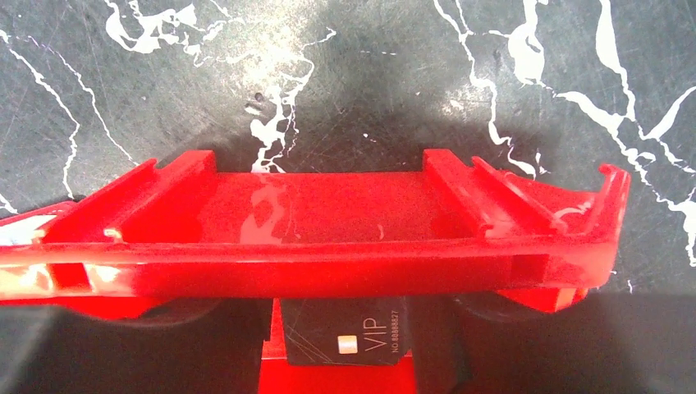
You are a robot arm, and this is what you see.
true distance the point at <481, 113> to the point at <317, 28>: 6.8 cm.
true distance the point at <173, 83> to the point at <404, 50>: 8.3 cm.
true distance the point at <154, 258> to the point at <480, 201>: 8.0 cm.
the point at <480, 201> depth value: 9.6 cm.
